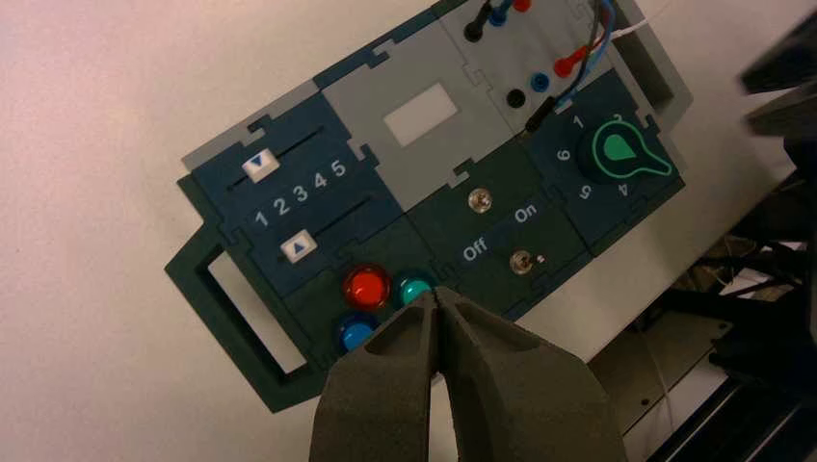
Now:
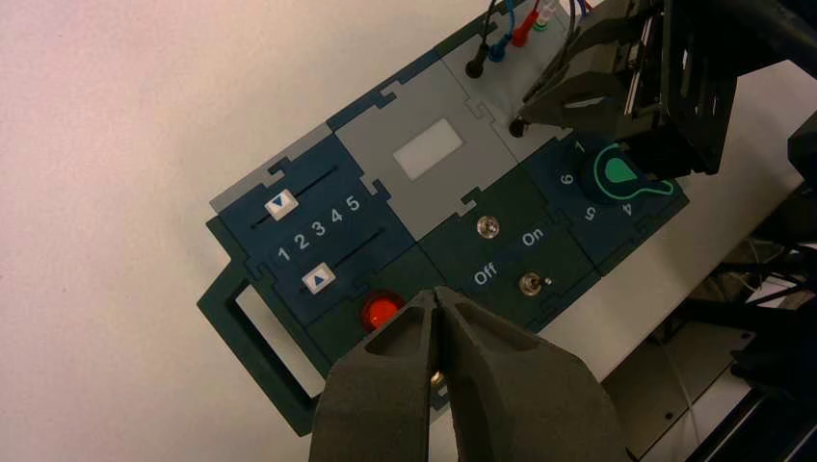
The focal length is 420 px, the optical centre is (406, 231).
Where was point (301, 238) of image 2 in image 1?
[281, 202]
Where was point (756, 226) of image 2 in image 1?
[742, 218]
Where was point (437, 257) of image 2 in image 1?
[426, 230]
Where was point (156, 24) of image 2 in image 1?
out of view
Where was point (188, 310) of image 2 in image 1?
[155, 276]
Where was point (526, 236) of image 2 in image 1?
[519, 212]
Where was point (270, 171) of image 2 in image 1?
[249, 129]
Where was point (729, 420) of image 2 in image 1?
[705, 406]
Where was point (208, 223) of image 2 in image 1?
[179, 182]
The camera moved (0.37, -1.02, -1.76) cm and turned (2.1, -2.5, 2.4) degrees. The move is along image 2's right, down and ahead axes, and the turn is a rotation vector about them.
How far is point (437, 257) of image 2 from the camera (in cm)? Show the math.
Same point in image 1: (426, 230)
Lens distortion: small
Corrected for the turn = (426, 230) rotated by (-2.1, 2.5, -2.4) degrees = (445, 244)
Parallax in y = 244 - 257 = -13 px
Pixels from centre = 244 - 231 = 13 px
Depth = (focal length * move down - pixels from centre * move ahead) / parallax = (420 * (-1.02) - 13 * (-1.76)) / (-13) = (-428.4 - (-22.88)) / (-13) = -405.52 / (-13) = 31.2 cm
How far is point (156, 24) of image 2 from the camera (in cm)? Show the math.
Same point in image 1: out of view, so can't triangulate
Depth by eye ≈ 37.6 cm
